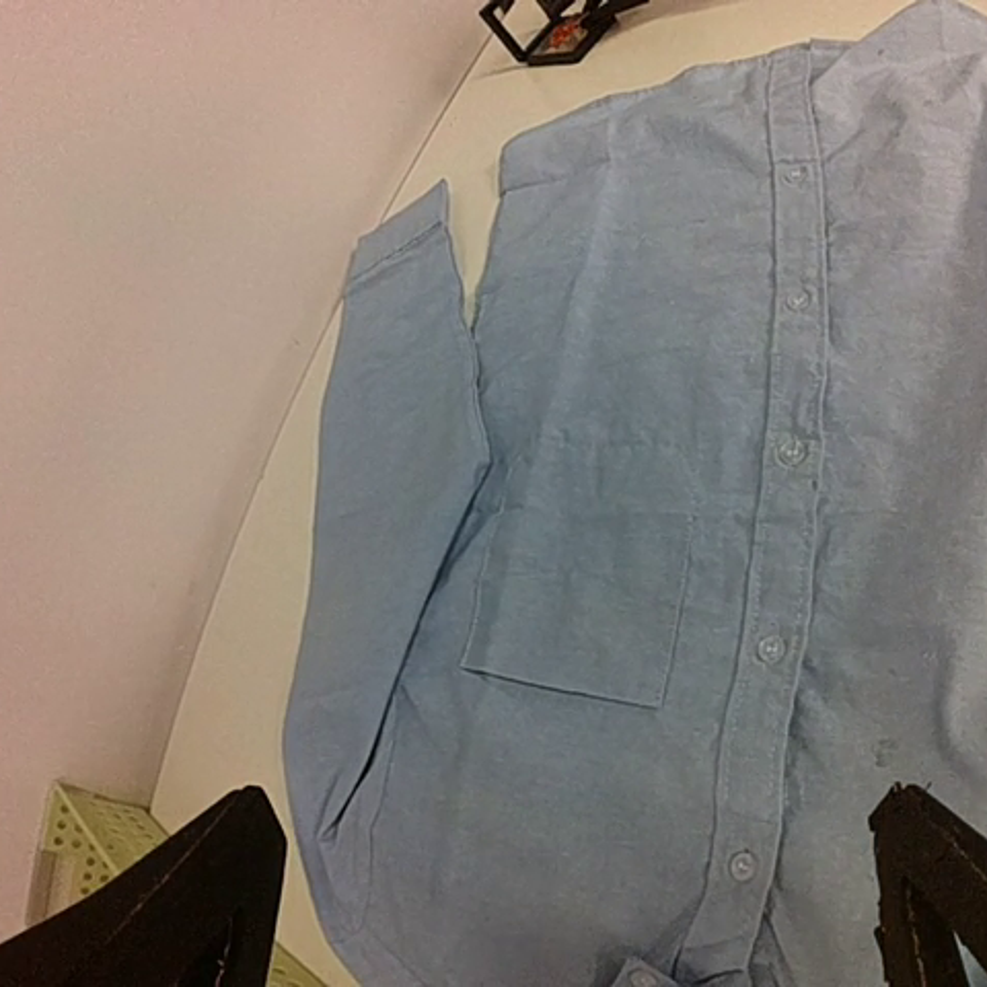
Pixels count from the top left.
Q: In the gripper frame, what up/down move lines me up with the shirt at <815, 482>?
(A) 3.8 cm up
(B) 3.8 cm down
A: B
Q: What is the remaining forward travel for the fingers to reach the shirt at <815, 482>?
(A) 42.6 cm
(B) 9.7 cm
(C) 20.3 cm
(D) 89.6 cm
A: C
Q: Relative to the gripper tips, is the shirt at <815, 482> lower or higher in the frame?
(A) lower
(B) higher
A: B
